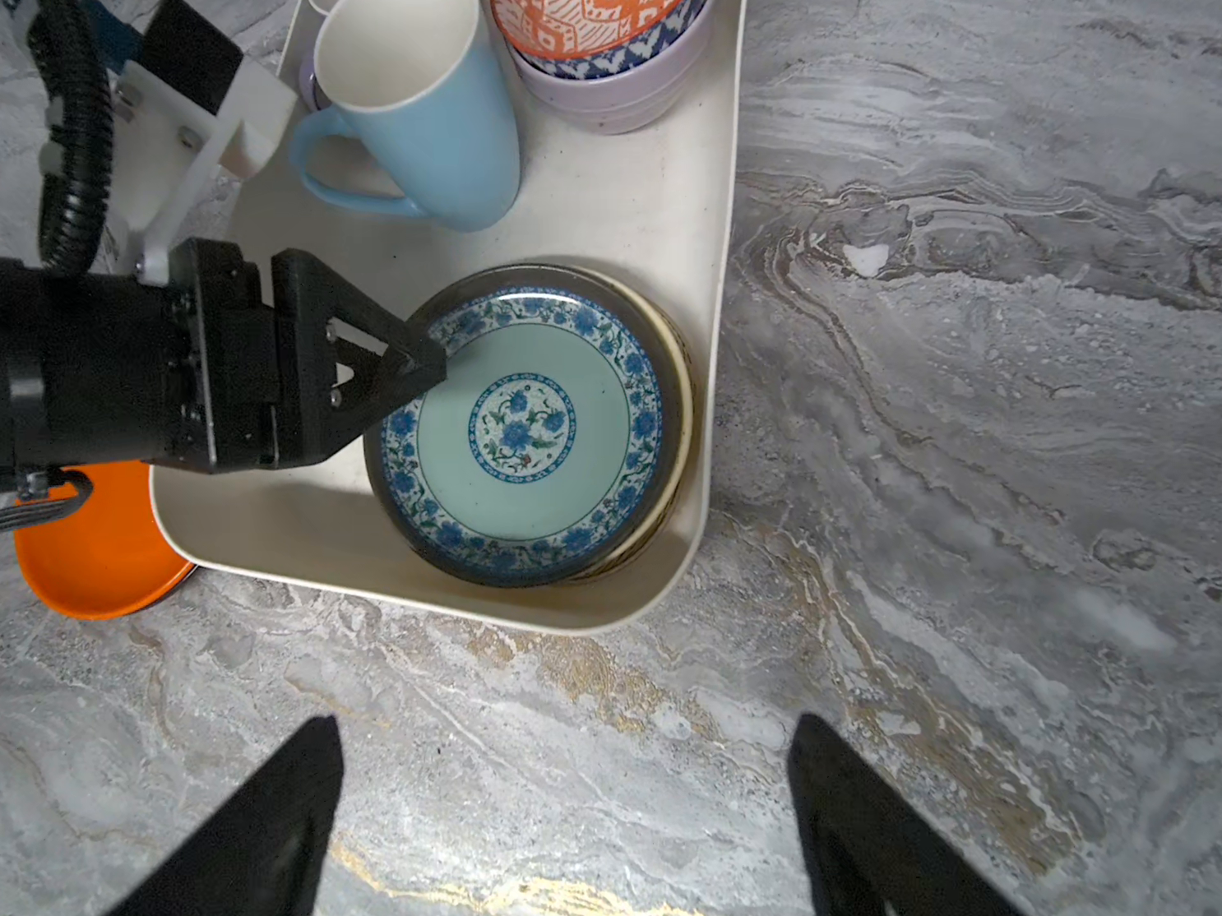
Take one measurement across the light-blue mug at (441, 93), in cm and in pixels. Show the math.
Physical size ≈ 9.4 cm
Opposite edges: (314, 68), (512, 107)
Apparent size = √((512 - 314)² + (107 - 68)²) = 202 px
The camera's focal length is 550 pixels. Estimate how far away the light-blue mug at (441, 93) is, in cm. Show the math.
Depth = focal length × physical size / apparent size = 550 × 9.4 / 202 = 25.6 cm
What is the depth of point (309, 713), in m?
0.29
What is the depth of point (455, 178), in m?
0.29
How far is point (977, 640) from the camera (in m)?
0.23
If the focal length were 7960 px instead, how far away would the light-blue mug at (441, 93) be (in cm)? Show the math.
Depth = focal length × physical size / apparent size = 7960 × 9.4 / 202 = 370.4 cm
